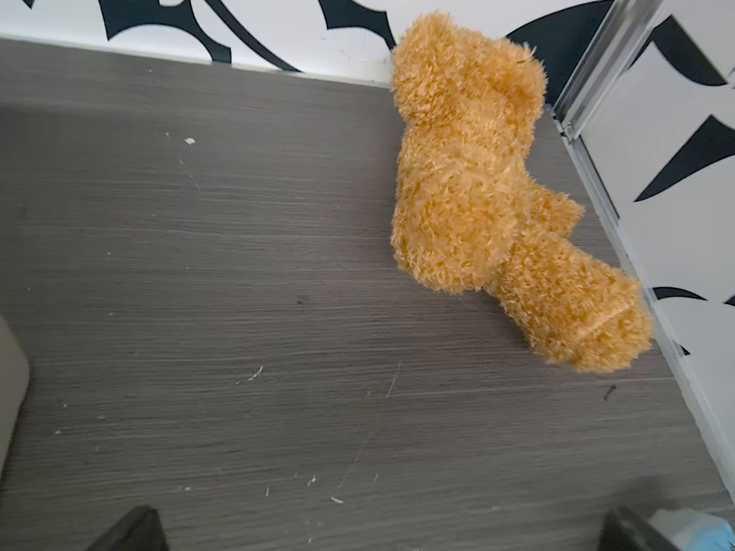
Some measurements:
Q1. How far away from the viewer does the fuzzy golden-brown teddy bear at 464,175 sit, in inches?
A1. 8.5 inches.

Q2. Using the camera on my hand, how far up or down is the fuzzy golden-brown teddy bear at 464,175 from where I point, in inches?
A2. 1.1 inches up.

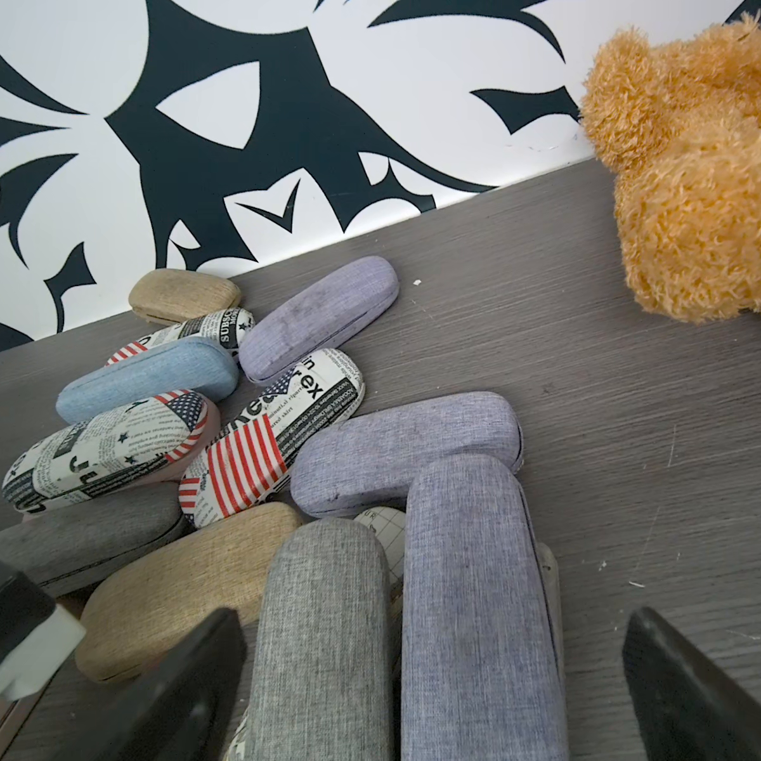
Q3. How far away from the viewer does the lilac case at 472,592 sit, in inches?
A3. 7.2 inches.

